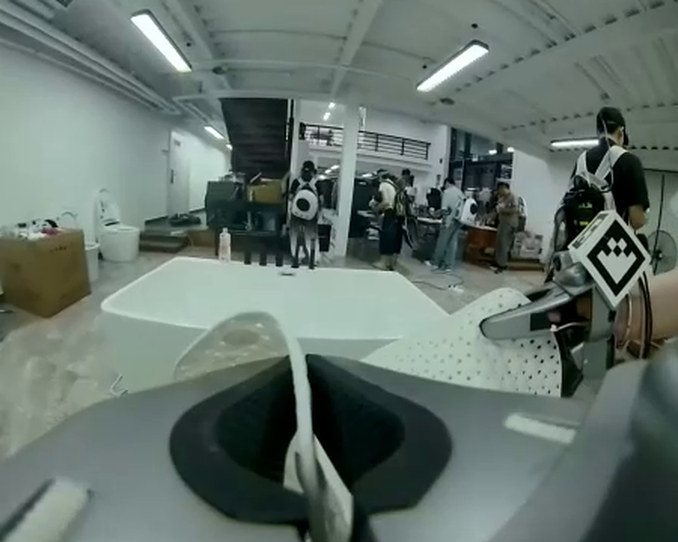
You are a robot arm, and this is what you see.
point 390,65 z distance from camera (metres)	2.35
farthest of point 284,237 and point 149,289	point 284,237
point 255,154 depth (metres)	4.25
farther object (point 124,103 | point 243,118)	point 243,118
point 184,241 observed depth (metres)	3.26
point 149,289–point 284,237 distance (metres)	2.85
